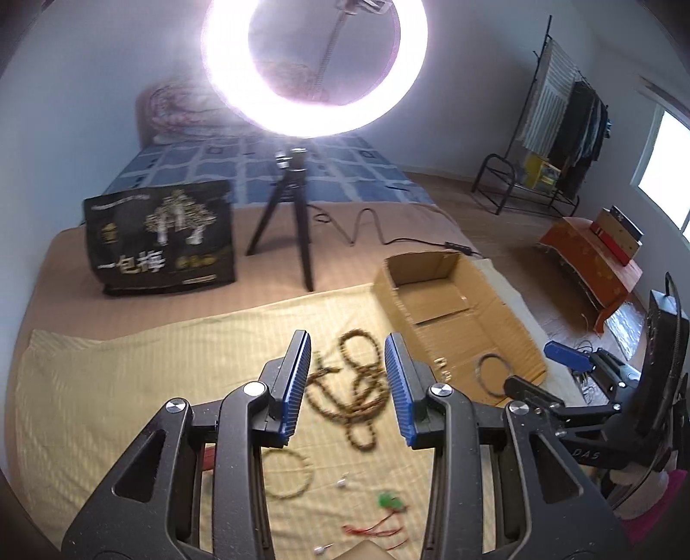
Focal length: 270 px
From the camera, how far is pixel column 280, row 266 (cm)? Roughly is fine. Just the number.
42
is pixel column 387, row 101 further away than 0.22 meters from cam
yes
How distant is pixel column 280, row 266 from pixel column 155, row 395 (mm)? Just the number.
270
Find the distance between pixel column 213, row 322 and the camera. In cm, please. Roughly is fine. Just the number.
31
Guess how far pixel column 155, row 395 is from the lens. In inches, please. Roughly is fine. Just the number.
9
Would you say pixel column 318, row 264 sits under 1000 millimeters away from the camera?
yes
